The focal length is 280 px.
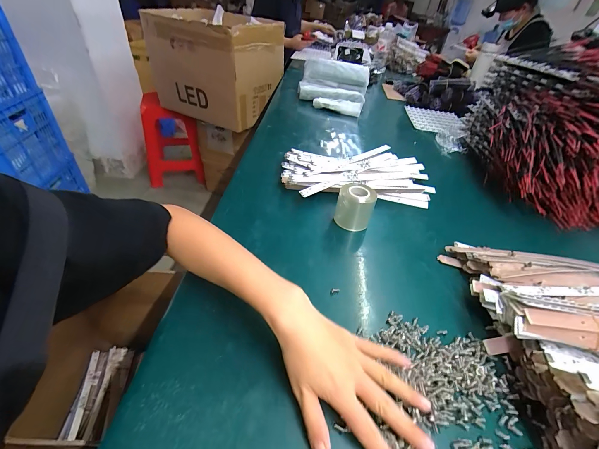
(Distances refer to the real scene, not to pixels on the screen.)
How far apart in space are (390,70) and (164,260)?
1.57 meters

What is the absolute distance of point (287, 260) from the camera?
0.43m

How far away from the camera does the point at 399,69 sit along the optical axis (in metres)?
1.67

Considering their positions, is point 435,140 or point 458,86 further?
point 458,86

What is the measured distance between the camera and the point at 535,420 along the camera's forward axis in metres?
0.29

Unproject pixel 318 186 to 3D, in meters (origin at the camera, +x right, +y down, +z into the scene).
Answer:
(0.037, -0.076, 0.549)

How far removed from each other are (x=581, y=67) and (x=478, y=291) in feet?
2.00

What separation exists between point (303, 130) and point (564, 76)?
0.62 m

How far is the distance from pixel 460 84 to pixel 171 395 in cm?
135.8

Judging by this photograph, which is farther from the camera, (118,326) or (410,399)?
(118,326)

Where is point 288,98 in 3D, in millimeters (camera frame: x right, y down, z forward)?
(-43, -513, 1125)

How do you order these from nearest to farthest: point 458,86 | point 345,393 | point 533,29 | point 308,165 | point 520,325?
1. point 345,393
2. point 520,325
3. point 308,165
4. point 458,86
5. point 533,29

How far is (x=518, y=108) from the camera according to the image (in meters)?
0.67

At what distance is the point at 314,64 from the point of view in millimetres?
1139

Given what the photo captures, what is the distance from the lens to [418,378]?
0.30m

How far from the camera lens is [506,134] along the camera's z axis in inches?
25.64

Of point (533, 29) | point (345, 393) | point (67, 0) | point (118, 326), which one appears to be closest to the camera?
point (345, 393)

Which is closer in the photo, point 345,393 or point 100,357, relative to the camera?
point 345,393

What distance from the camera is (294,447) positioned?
0.25 m

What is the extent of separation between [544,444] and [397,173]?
498mm

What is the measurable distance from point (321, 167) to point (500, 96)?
0.57 metres

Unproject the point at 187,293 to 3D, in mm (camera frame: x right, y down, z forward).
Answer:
(-140, 86, 345)

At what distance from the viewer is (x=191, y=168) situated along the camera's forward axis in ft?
6.63
